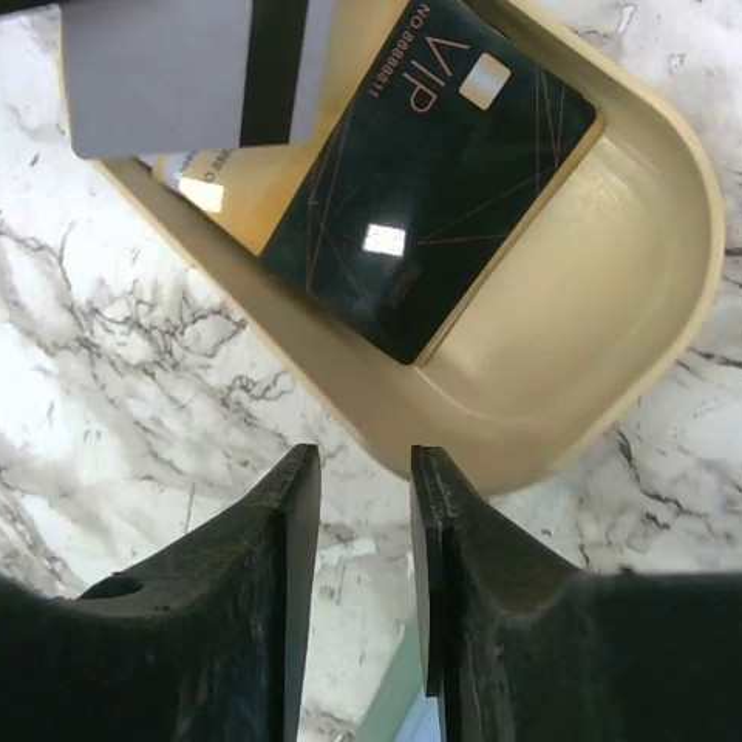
If the tan dish near (577, 325) were slid sideways to the nearer side edge of the photo, which edge would it reach, right or left?
Answer: right
With x growing to the right, is centre_x minus the tan dish near (577, 325)'s x greater than zero?
Answer: no
